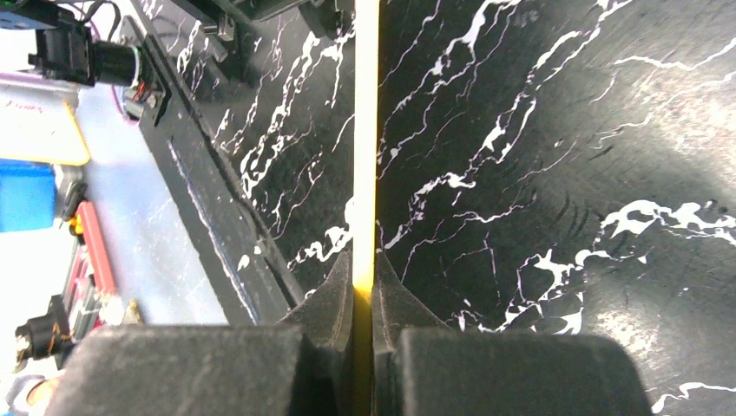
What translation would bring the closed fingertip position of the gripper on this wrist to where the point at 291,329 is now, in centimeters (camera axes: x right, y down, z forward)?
(0.0, -0.6, -11.3)

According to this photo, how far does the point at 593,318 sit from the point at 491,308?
0.200ft

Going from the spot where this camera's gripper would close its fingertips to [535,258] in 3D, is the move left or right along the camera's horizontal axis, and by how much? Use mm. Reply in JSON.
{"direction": "right", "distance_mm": 112}

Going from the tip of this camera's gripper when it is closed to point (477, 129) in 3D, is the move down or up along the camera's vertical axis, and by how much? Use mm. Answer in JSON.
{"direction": "up", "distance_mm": 73}

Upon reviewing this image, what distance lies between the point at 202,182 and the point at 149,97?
18.8cm

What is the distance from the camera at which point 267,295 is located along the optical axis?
1.393 feet

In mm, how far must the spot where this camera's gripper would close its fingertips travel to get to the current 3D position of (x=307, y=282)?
238

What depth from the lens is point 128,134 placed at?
64.9 cm

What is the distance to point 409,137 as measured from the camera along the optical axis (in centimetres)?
28.6

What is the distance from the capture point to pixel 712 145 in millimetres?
178

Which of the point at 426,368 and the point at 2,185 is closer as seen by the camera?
the point at 426,368

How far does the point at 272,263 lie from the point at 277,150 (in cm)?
12.5

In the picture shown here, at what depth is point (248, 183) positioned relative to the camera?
1.403 feet

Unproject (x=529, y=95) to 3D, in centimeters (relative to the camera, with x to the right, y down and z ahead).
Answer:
(9.8, -7.1, 22.9)

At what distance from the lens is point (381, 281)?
10.8cm

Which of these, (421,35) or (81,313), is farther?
(81,313)

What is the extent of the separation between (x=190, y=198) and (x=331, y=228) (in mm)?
271

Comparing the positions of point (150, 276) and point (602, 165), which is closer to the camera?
point (602, 165)

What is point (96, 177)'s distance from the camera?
78.1cm

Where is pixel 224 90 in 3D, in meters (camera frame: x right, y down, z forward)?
(-0.171, -0.144, 0.445)

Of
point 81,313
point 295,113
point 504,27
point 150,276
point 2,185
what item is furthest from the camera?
point 81,313

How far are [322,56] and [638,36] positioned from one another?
0.237 metres

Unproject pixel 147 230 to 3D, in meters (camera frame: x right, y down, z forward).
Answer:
(-0.372, 0.031, 0.628)

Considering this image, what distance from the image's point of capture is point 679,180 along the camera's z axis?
0.187m

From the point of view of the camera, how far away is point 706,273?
183 millimetres

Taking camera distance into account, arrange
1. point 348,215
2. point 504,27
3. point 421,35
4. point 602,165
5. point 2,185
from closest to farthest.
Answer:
1. point 602,165
2. point 504,27
3. point 421,35
4. point 348,215
5. point 2,185

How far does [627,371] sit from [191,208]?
55.2cm
